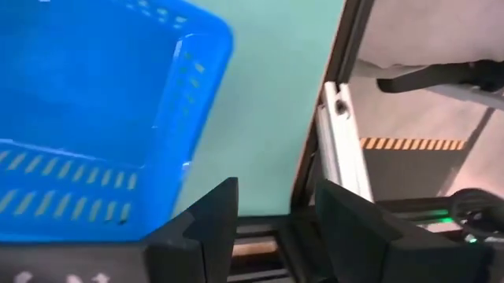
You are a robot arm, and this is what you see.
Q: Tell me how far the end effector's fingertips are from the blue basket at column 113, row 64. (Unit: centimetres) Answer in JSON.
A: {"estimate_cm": 11.3}
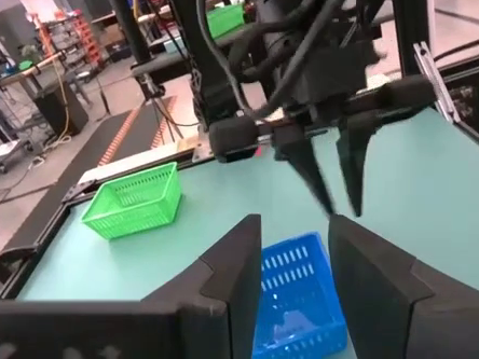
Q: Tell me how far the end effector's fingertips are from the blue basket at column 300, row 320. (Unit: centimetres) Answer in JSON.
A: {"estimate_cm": 28.3}
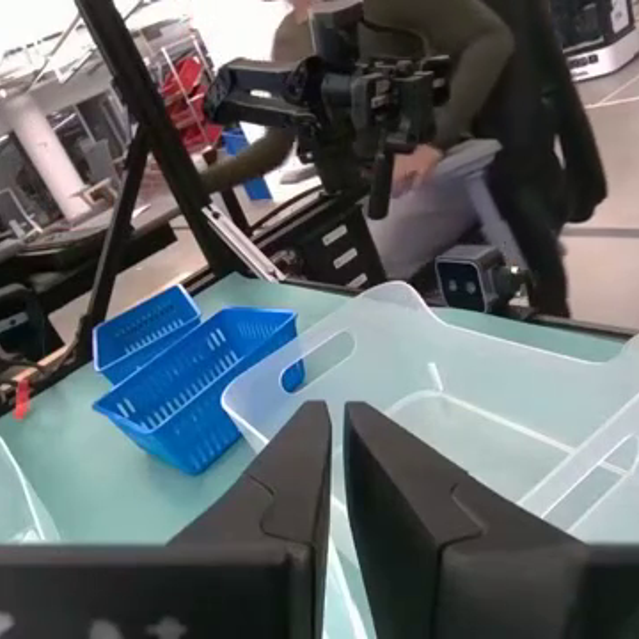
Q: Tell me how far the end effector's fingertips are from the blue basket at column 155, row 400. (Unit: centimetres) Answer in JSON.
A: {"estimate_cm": 38.7}
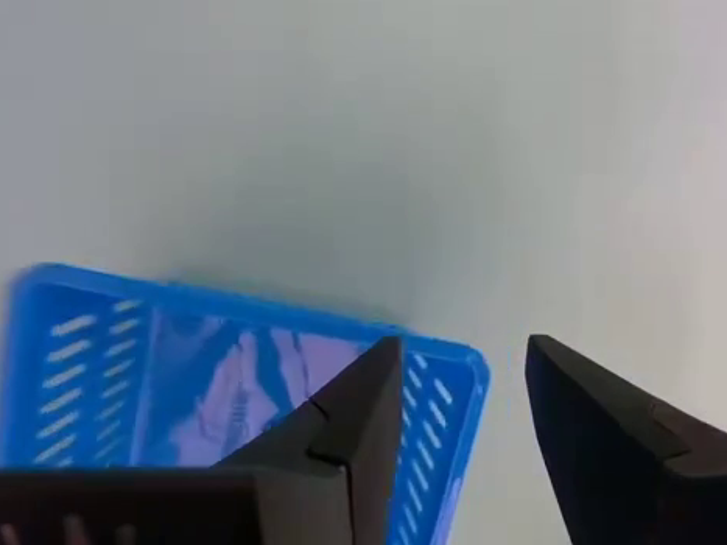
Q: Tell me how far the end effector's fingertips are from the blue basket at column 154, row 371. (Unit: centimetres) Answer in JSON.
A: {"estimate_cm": 12.3}
